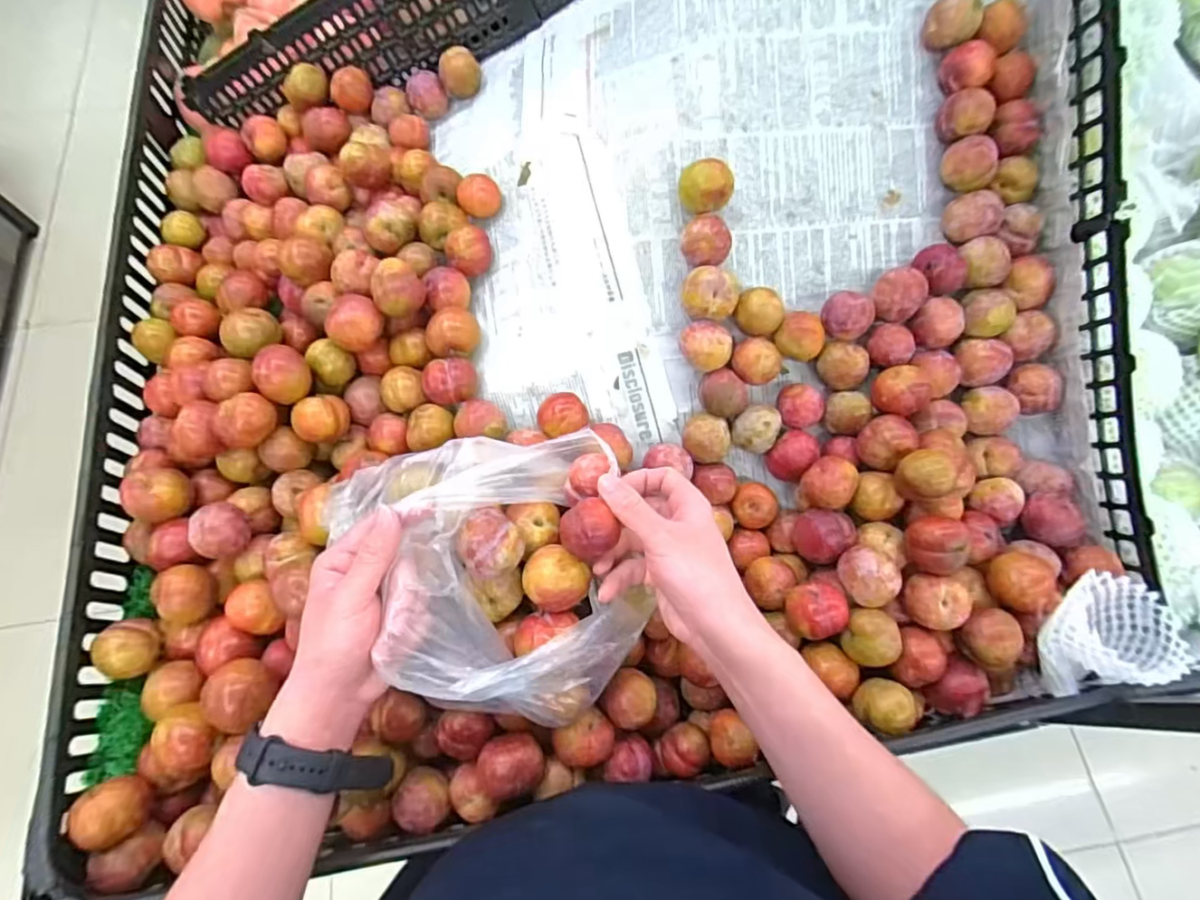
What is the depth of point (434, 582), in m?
0.363
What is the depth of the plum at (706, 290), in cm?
50.9
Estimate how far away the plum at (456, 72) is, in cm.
62.3
